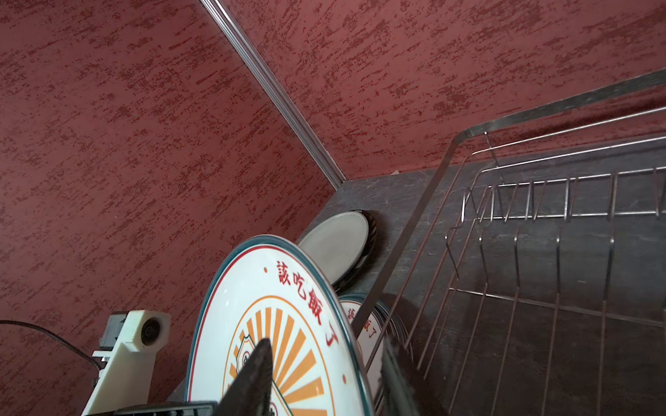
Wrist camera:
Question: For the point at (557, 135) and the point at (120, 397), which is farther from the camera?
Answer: The point at (557, 135) lies farther out.

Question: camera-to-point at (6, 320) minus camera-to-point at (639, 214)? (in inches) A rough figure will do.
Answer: It's 6 in farther away.

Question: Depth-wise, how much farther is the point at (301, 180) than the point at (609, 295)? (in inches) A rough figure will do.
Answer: Estimated 22 in.

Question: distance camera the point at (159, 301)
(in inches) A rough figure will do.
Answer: Maybe 24 in.

